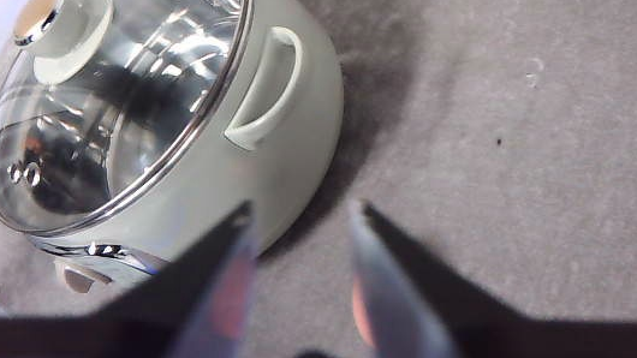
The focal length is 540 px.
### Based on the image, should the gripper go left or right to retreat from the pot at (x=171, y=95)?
Right.

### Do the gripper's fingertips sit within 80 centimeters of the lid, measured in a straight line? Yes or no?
Yes.

